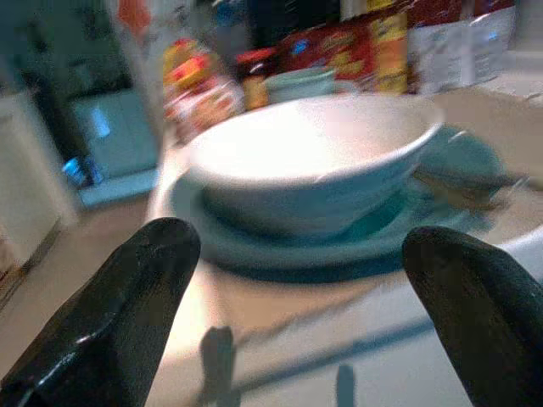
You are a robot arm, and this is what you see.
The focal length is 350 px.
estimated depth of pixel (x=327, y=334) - 7.1 inches
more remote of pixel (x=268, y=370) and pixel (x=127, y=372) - Pixel (x=268, y=370)
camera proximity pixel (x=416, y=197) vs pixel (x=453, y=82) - Pixel (x=416, y=197)
